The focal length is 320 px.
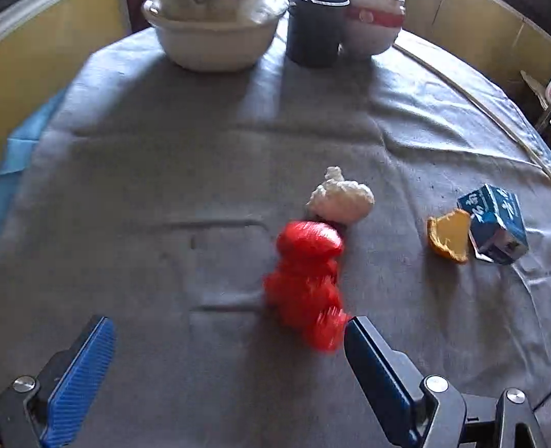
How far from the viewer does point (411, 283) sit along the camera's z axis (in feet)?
0.821

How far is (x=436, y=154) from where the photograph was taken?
1.113ft

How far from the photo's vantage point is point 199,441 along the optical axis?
168 millimetres

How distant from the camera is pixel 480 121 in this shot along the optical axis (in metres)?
0.408

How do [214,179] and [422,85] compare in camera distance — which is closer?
[214,179]

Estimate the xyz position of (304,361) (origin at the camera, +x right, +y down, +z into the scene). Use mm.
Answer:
(23, 96, 207)

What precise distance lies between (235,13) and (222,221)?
230 millimetres

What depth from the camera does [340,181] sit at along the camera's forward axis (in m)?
0.251

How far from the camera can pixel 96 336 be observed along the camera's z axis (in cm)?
9.0

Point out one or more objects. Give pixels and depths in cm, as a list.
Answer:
- crumpled red wrapper [308,282]: 19.7 cm
- orange peel [449,236]: 25.7 cm
- covered white bowl [213,15]: 28.5 cm
- black chopstick holder [316,25]: 34.9 cm
- grey cloth [177,128]: 30.3 cm
- red-banded bowl [370,18]: 35.2 cm

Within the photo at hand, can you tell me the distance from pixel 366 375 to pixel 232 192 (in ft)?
0.667

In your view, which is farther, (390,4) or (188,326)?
(390,4)

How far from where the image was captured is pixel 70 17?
0.357 metres

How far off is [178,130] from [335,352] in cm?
25.2

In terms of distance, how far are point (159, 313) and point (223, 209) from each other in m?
0.101

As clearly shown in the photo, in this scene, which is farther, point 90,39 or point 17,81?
point 90,39

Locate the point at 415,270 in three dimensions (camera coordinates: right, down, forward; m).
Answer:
(0.124, 0.039, 0.256)

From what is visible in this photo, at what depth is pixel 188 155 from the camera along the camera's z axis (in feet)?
0.940
